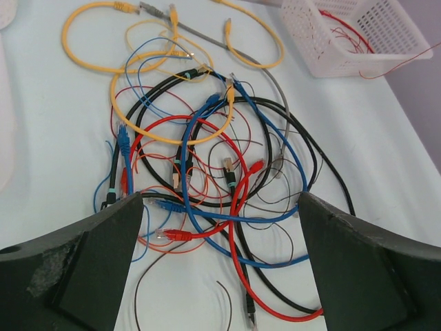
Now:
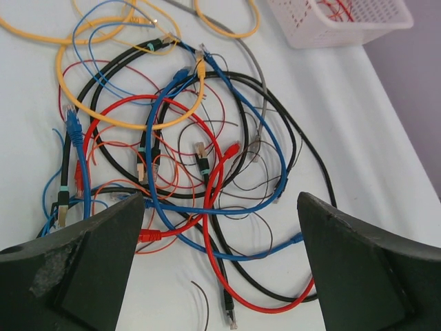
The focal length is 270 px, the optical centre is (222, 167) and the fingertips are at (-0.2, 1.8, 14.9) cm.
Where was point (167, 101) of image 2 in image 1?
[200, 121]
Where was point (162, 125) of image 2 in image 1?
[195, 142]
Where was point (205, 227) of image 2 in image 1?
[231, 234]
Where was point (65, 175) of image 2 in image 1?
[113, 179]
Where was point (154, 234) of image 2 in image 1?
[185, 234]
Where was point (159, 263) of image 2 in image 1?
[188, 263]
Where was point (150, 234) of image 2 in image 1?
[182, 235]
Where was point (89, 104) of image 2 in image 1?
[135, 121]
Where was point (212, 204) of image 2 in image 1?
[237, 213]
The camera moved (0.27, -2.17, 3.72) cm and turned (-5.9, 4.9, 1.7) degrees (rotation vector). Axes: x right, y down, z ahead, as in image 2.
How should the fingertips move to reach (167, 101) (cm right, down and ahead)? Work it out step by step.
In image 1: (200, 121)
Lens distortion: small, but the point shifts too little to triangulate reliably
Depth ≈ 36.0 cm
Right of the camera ≈ -7.5 cm
Down from the camera ≈ -8.9 cm
From the fingertips = (right, down, depth) - fingertips = (-7.5, -8.9, 36.0) - (-0.2, 1.8, 14.9) = (-7.3, -10.7, 21.1) cm
Between the fingers? no
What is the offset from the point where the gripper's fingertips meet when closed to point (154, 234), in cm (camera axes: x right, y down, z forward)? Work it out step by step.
In image 1: (185, 234)
Lens distortion: small
With the camera's turn undone = (185, 234) rotated by (5.9, -4.9, -1.7) degrees = (164, 207)
Disparity in y = 207 - 234 = -27 px
Pixels from centre = 207 - 167 = 40 px
Depth = (focal length * move down - pixels from centre * move ahead) / disparity = (270 * (-2.17) - 40 * 3.72) / (-27) = (-585.9 - 148.8) / (-27) = -734.7 / (-27) = 27.2 cm
Right of the camera ≈ -7.0 cm
Down from the camera ≈ 6.7 cm
From the fingertips = (right, down, depth) - fingertips = (-7.0, 6.7, 27.2) - (-0.2, 1.8, 14.9) = (-6.8, 4.9, 12.3) cm
Between the fingers? no
